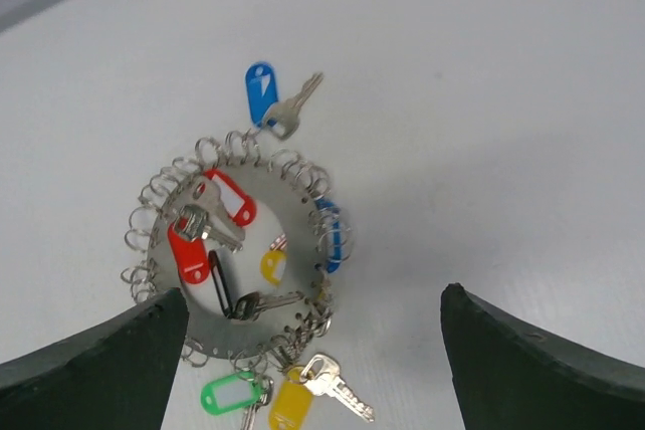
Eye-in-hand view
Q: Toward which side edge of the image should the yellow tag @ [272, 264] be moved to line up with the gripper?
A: right
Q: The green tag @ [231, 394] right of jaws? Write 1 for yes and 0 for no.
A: 0
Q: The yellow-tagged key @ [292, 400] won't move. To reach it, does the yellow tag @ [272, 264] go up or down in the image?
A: down
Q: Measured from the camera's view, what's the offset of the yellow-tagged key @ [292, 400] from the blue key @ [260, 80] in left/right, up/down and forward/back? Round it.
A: 2 cm to the right; 22 cm down; 2 cm back
